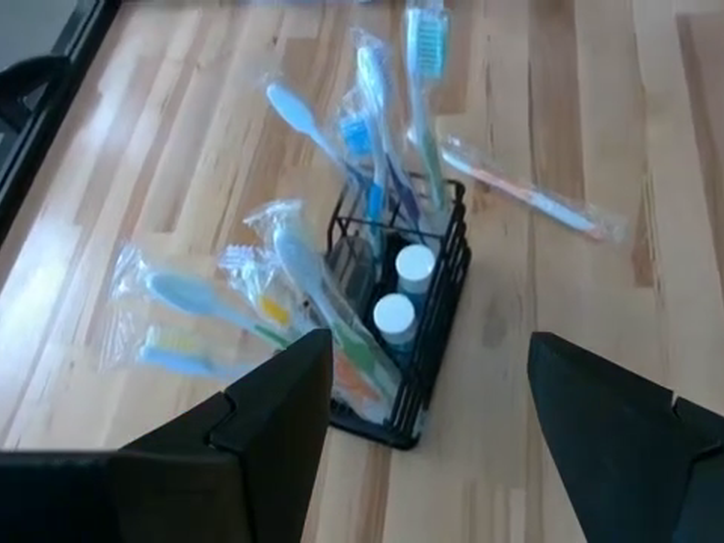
Query: From this vantage point, how far off is the spot at pixel column 635, row 178 (centimetres)? Roughly is fine.
Result: The depth is 38 cm.
Query: How far back from the lens is the spot at pixel column 610, row 74 (centimetres)? Roughly is fine.
Result: The spot at pixel column 610, row 74 sits about 43 cm away.
Query: What's the straight distance from the spot at pixel column 687, row 56 over to the spot at pixel column 635, row 178 (centimetres)? Roughly is fine.
Result: Around 14 cm, point to point.
Query: How far away does the spot at pixel column 687, row 56 sit from the point where this was shot (centimetres)? Roughly is fine.
Result: The camera is 42 cm from the spot at pixel column 687, row 56.
Query: As seen in the photo, which lies farther from the camera: the spot at pixel column 656, row 468 or the spot at pixel column 255, row 352?
Result: The spot at pixel column 255, row 352 is further.
